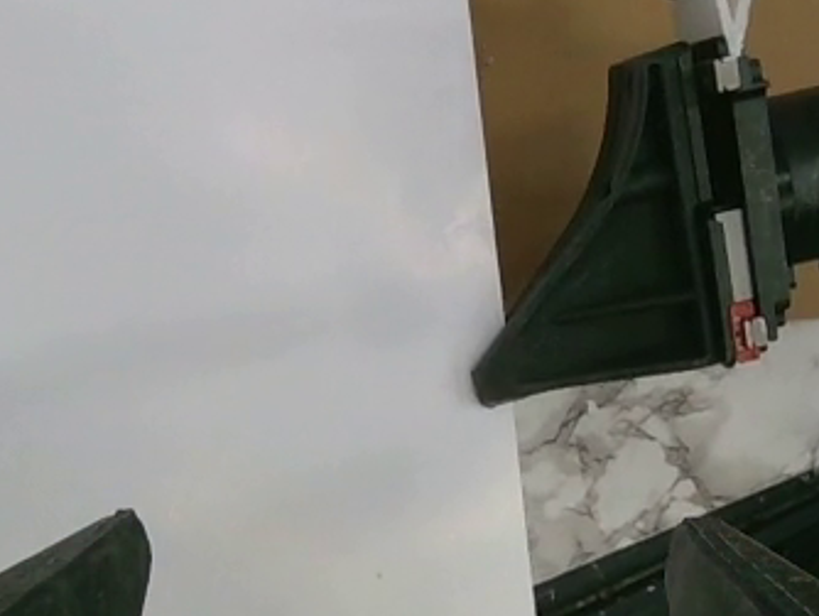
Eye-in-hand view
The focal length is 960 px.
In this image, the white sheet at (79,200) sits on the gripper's left.
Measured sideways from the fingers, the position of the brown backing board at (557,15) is 2.0 in right.
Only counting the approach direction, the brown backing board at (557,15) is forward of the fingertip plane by 12.4 in.
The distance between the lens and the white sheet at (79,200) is 12.0 in.
